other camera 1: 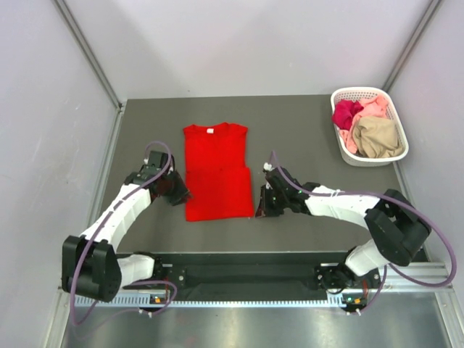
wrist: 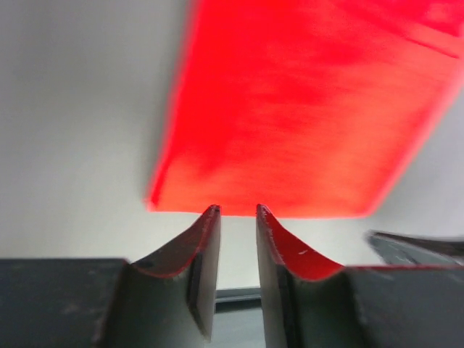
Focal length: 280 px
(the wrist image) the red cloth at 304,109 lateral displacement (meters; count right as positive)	0.05
